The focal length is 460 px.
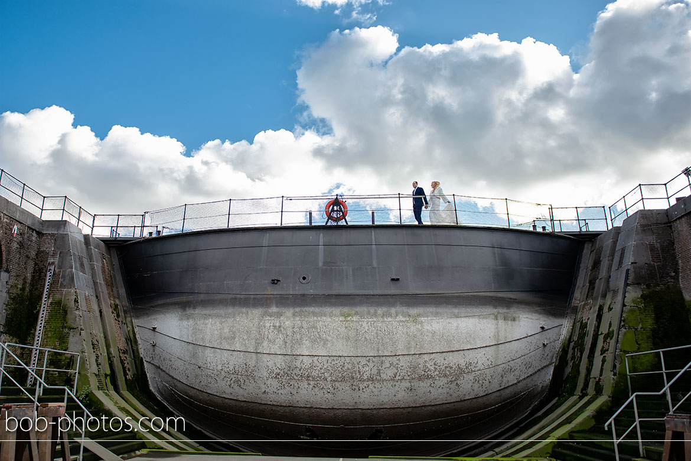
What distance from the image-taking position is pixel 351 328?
36.9 feet

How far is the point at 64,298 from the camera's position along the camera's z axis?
11.9 meters

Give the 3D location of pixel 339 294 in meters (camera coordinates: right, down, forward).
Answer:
(-0.16, 1.61, 11.58)

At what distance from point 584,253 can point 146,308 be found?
12978 mm

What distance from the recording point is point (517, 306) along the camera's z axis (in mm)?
12070

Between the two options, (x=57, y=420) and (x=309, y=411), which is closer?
(x=57, y=420)

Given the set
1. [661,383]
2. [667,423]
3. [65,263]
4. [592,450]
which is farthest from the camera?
[65,263]

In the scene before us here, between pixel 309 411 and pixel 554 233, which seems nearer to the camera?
pixel 309 411

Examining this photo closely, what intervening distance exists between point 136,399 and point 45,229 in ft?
17.8

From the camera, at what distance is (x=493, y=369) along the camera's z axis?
1140 cm

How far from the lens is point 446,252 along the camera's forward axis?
12047 millimetres

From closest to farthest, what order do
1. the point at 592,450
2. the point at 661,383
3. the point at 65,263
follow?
the point at 592,450 → the point at 661,383 → the point at 65,263

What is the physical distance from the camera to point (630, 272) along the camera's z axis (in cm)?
1160

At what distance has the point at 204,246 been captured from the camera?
1262 centimetres

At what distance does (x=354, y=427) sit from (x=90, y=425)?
5754 millimetres

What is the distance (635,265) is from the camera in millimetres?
11664

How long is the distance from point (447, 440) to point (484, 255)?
476 centimetres

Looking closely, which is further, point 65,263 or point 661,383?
point 65,263

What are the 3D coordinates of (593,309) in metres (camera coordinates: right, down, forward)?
(6.65, 2.11, 12.38)

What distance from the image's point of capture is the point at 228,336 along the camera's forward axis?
11.6m

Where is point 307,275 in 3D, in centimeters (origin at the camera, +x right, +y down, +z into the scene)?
(-98, 114, 1183)

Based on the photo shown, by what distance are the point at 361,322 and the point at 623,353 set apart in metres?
6.11

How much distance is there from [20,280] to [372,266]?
9.10 metres
